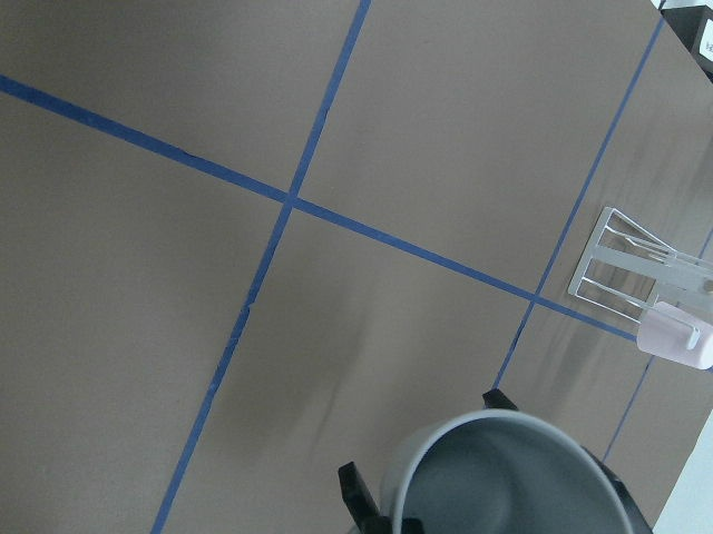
* **measured depth of pixel (x=570, y=286) (mm):** 730
* **pixel (x=628, y=282) distance to camera (mm):** 811
* **estimated depth of pixel (x=42, y=348) (mm):** 387
* **direct distance pixel (x=628, y=282)–pixel (x=640, y=249) (mm):** 53
* **3D dist pixel (x=114, y=256) to pixel (x=570, y=286) (mm):** 591
* **which nearer pixel (x=662, y=167) vs pixel (x=114, y=256):** pixel (x=114, y=256)
* **camera depth of pixel (x=640, y=249) (mm):** 801
* **range to pixel (x=425, y=302) (mm):** 588
